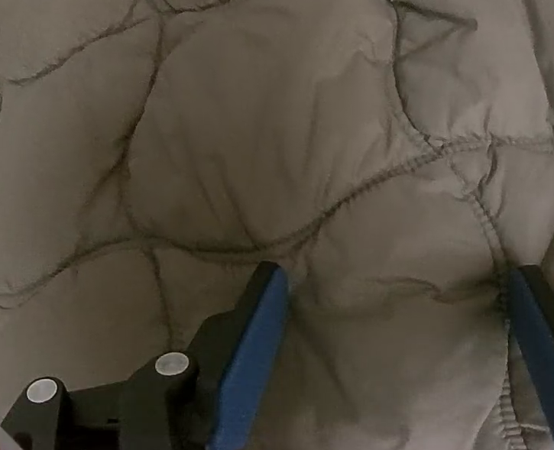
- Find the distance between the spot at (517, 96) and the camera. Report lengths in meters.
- Roughly 0.120 meters.
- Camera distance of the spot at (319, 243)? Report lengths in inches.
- The depth is 5.2 inches.
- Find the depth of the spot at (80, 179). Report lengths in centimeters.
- 16.2 centimeters.
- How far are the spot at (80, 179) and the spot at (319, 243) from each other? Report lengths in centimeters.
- roughly 9.2 centimeters
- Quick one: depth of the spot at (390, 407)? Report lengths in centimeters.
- 11.3 centimeters or so.
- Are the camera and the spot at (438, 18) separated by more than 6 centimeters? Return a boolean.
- True
